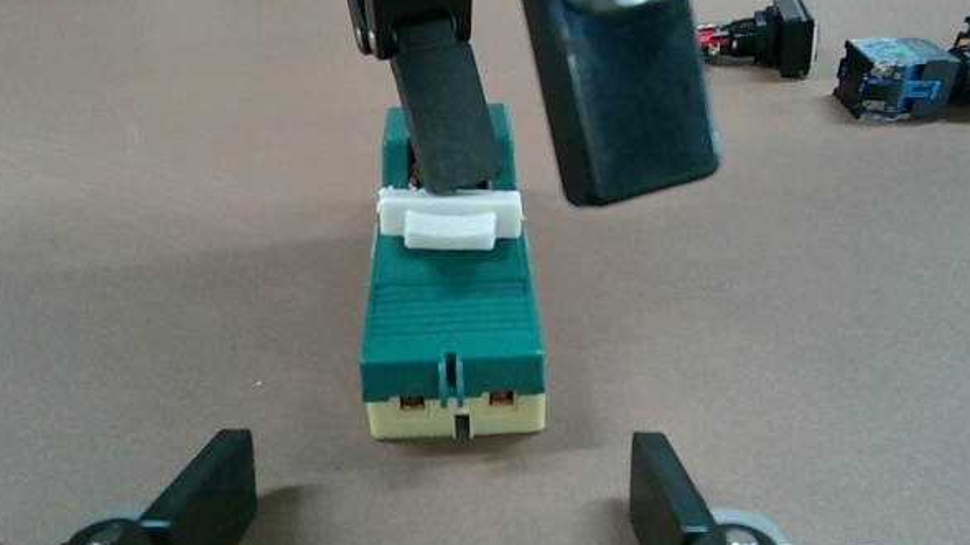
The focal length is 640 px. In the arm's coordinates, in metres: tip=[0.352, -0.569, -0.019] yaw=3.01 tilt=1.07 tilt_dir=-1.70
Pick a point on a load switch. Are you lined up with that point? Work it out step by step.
Load switch: pixel (452, 305)
Going straight down, the gripper lands at: (441, 470)
Error right in the picture: about 0.004 m
Error up in the picture: about 0.020 m
Picture right, in the arm's axes = (cos(yaw), sin(yaw)) = (cos(3.01), sin(3.01)) = (-0.991, 0.131)
Picture up, in the arm's axes = (-sin(yaw), cos(yaw)) = (-0.131, -0.991)
Move = error right * picture right + error up * picture up = 0.004 * (-0.991, 0.131) + 0.020 * (-0.131, -0.991) = (-0.007, -0.019) m
Target = tip + move = (0.352, -0.569) + (-0.007, -0.019) = (0.345, -0.588) m
Length of the move = sqrt((-0.007)^2 + (-0.019)^2) = 0.02025 m
Lined up (within 0.02 m)? 0.02025 >= 0.02, so no
